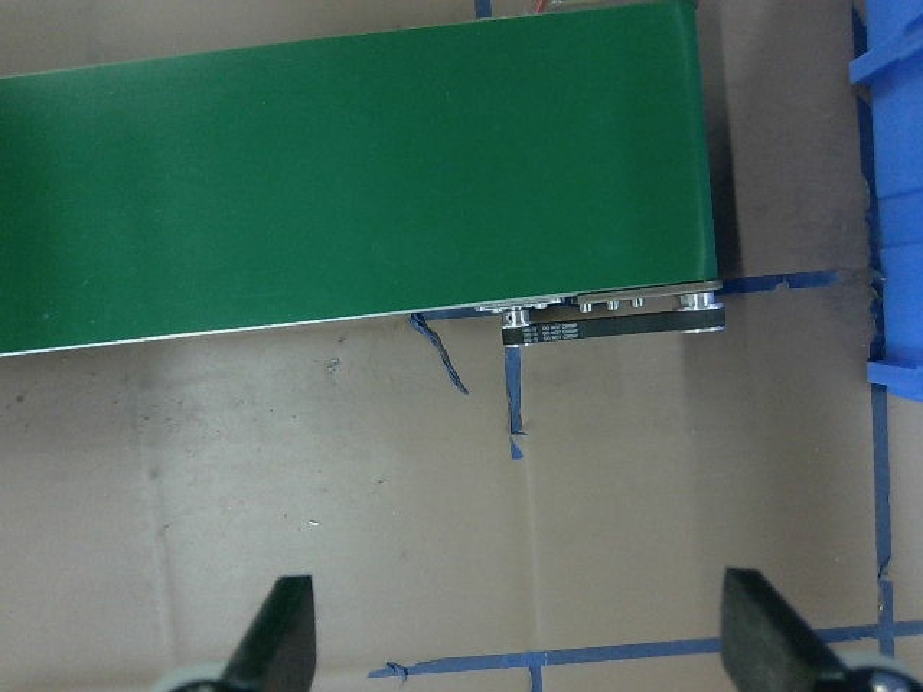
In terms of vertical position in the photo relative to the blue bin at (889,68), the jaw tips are further down.
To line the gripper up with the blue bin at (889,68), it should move 23.2 centimetres to the right and 19.7 centimetres up.
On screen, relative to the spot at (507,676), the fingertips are higher.
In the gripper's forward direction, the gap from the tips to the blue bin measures 23.9 centimetres.
